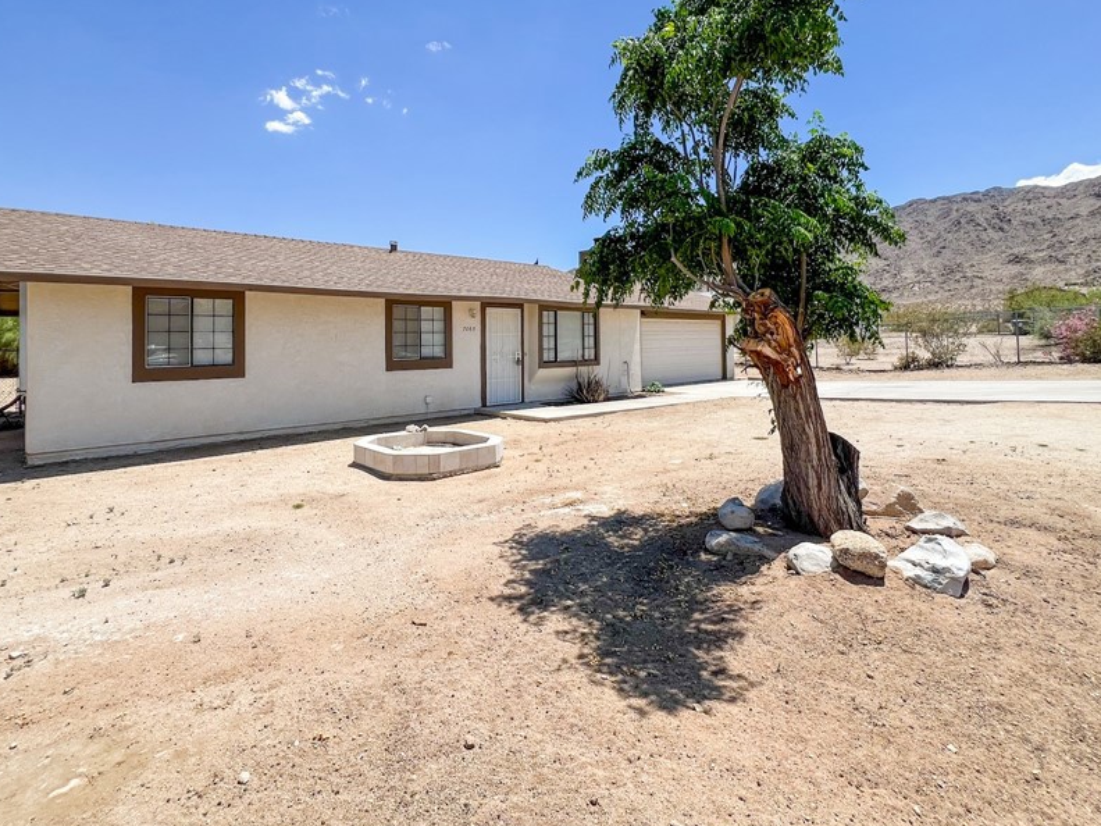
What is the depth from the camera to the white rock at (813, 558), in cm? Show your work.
Edge pixels: (785, 558), (834, 558)
Physical size parallel to the image plane ~ 34.9 cm
Size in pixels = 834 - 785 = 49 px
Focal length ~ 570 px
Distance = focal length * physical size / size in pixels = 570 * 34.9 / 49 = 406.0 cm
